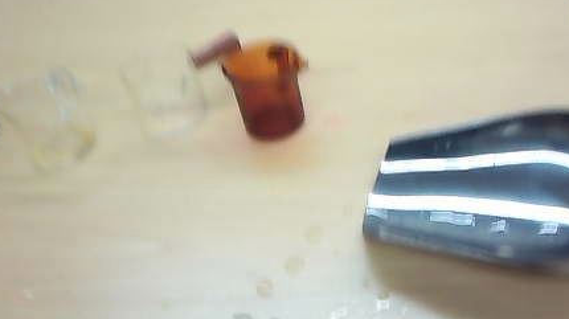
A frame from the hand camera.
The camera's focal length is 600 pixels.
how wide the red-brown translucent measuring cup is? approx. 5.0 cm
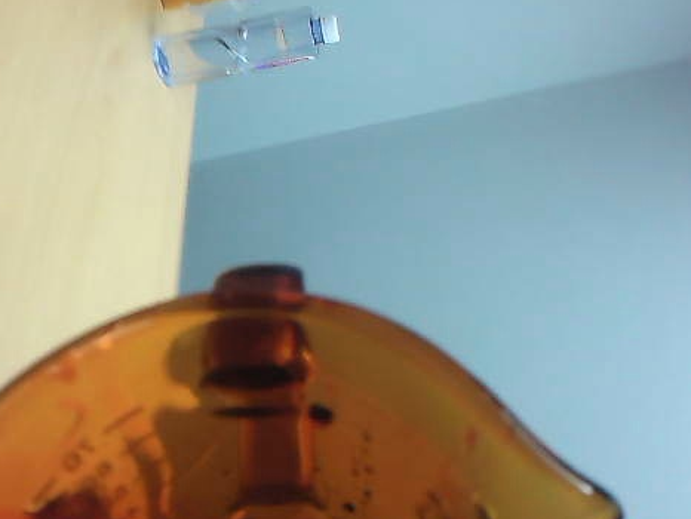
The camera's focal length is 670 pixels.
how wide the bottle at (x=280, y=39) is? approx. 5.9 cm
